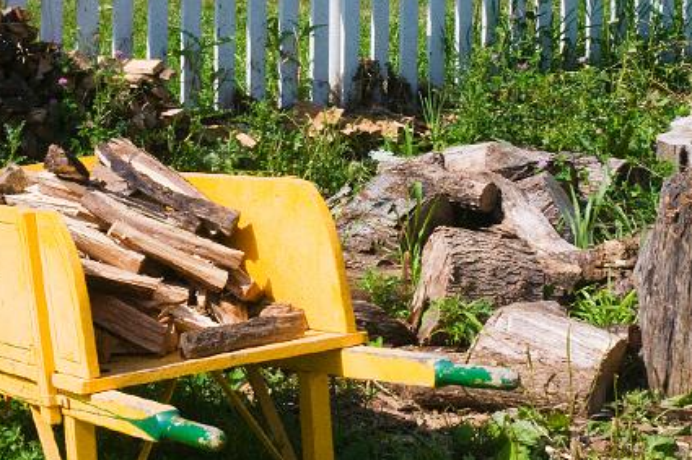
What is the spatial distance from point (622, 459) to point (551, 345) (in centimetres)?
48

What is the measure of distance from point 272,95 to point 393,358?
4424 millimetres

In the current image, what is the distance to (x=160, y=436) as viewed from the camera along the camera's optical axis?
3.68 metres

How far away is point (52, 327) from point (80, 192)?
0.83 metres

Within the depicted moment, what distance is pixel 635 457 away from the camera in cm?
492

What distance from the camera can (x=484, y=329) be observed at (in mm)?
5391

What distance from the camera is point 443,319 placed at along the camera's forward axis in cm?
575

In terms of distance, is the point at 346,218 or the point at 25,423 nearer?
the point at 25,423

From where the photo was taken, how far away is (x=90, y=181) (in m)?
4.97

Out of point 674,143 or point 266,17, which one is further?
point 266,17

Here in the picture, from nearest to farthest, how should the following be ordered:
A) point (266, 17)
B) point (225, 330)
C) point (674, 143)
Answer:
point (225, 330) < point (674, 143) < point (266, 17)

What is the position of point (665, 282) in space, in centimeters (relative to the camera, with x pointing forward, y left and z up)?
(538, -99, -16)

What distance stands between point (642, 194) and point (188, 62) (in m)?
2.33

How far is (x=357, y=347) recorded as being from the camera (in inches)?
173

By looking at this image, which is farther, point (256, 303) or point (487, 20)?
point (487, 20)

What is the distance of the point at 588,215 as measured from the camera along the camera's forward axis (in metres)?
6.49

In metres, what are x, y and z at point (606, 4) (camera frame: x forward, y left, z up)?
(9.44, -1.42, 1.24)

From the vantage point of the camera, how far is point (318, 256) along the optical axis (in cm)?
448

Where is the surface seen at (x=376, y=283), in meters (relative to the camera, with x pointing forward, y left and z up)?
(6.04, -0.11, -0.19)

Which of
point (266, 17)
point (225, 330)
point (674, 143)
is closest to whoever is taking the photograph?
point (225, 330)

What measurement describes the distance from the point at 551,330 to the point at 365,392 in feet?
1.97

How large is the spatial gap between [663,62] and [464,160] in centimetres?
320

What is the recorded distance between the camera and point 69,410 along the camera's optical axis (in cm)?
401
